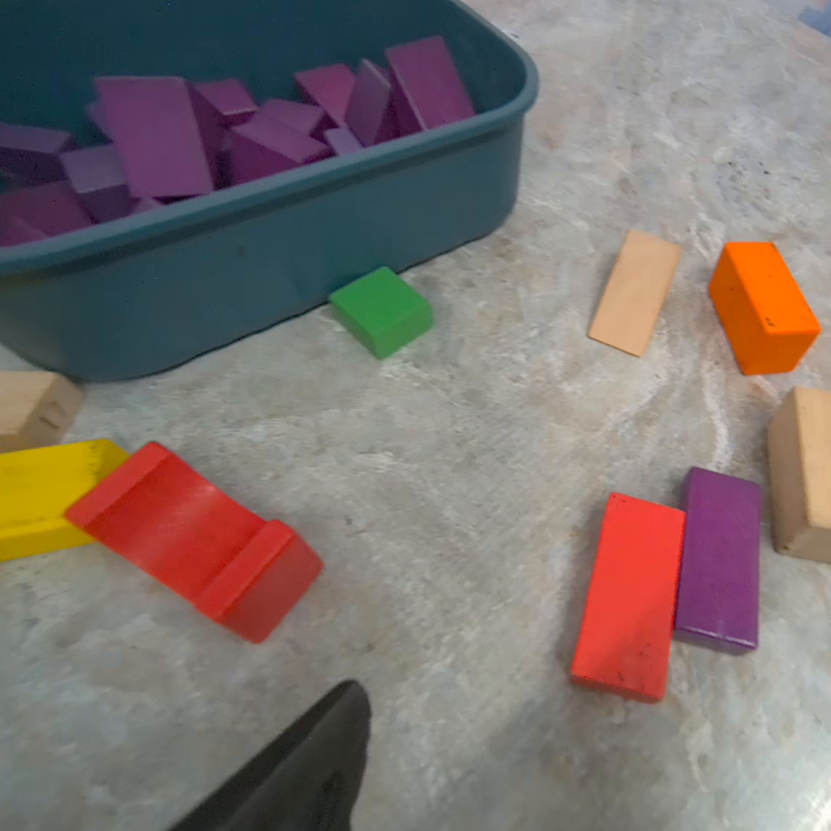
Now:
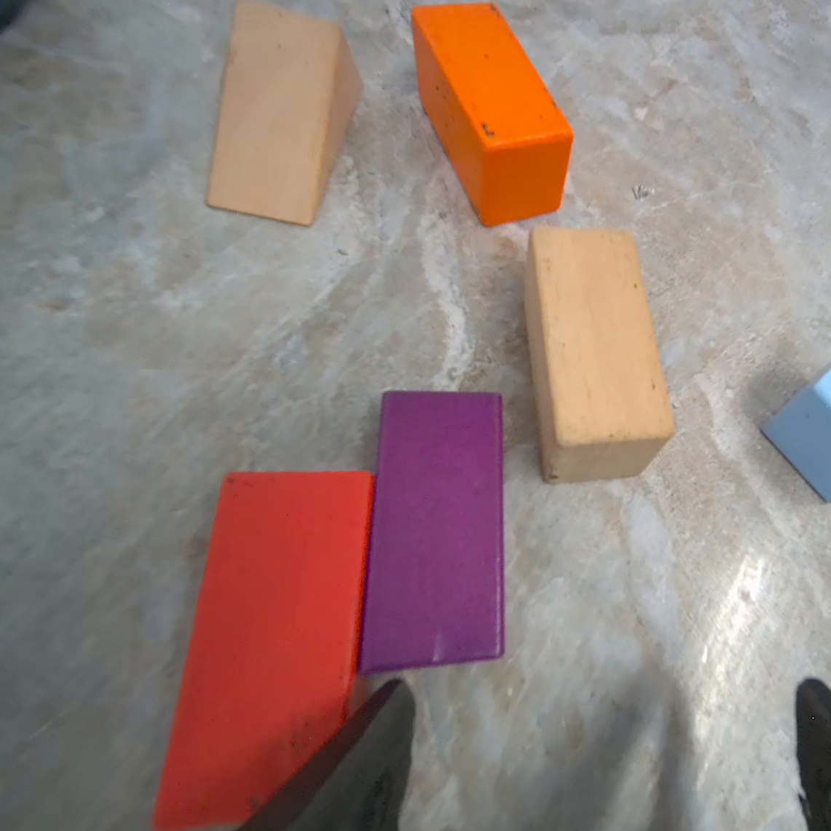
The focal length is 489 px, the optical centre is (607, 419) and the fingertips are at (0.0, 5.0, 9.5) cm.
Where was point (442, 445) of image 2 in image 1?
[726, 507]
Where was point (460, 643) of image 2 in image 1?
[733, 630]
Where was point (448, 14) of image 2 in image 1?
[747, 247]
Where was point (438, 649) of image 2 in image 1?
[720, 629]
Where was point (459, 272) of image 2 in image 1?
[725, 401]
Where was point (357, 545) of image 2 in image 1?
[676, 552]
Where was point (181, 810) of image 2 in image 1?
[586, 667]
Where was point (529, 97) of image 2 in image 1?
[795, 305]
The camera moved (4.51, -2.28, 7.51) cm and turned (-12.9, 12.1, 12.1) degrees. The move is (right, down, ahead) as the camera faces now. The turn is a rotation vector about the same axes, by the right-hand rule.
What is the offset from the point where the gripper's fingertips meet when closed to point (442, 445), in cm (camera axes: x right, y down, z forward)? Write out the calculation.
Match in image 1: (726, 507)
Lens distortion: small
Corrected for the turn = (726, 507) rotated by (12.9, -12.1, -12.1) degrees = (624, 380)
Disparity in x = 624 − 442 = 182 px
Pixels from centre = 624 − 607 = 17 px
Depth = (focal length × move right − pixels from centre × move ahead) ÷ disparity = (489 × 4.51 − 17 × 7.51) ÷ 182 = (2205.39 − 127.67) ÷ 182 = 2077.72 ÷ 182 = 11.4 cm
Right of the camera = (x − centre x) × depth ÷ focal length = (442 − 607) × 11.4 ÷ 489 = -3.8 cm
Down from the camera = (y − centre y) × depth ÷ focal length = (445 − 419) × 11.4 ÷ 489 = 0.6 cm
Offset = (right, down, depth) − fingertips = (-3.8, 0.6, 11.4) − (0.0, 5.0, 9.5) = (-3.8, -4.4, 1.9) cm
Between the fingers? no
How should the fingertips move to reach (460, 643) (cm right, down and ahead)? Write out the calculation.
Match in image 1: (733, 630)
Lens distortion: small
Corrected for the turn = (733, 630) rotated by (12.9, -12.1, -12.1) degrees = (649, 487)
Disparity in x = 649 − 460 = 189 px
Pixels from centre = 649 − 607 = 42 px
Depth = (focal length × move right − pixels from centre × move ahead) ÷ disparity = (489 × 4.51 − 42 × 7.51) ÷ 189 = (2205.39 − 315.42) ÷ 189 = 1889.97 ÷ 189 = 10.0 cm
Right of the camera ≈ -3.0 cm
Down from the camera ≈ 4.3 cm
Offset = (right, down, depth) − fingertips = (-3.0, 4.3, 10.0) − (0.0, 5.0, 9.5) = (-3.0, -0.7, 0.5) cm
Between the fingers? maybe
